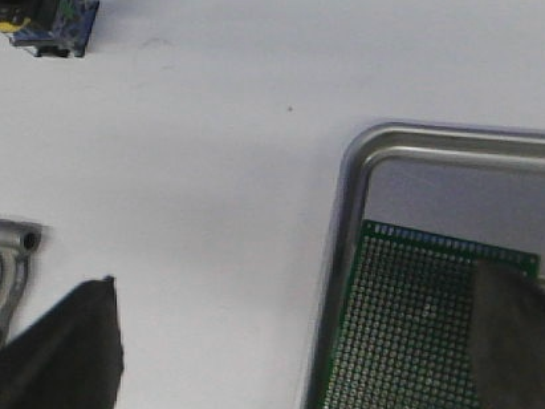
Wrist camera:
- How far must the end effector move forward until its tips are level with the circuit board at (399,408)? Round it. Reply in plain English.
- Along the tool axis, the circuit board at (399,408) sits beyond the tool tip by 7 centimeters.
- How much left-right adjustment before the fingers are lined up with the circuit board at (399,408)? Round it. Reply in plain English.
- Measured left/right from the fingertips, the circuit board at (399,408) sits 3 centimeters to the right.
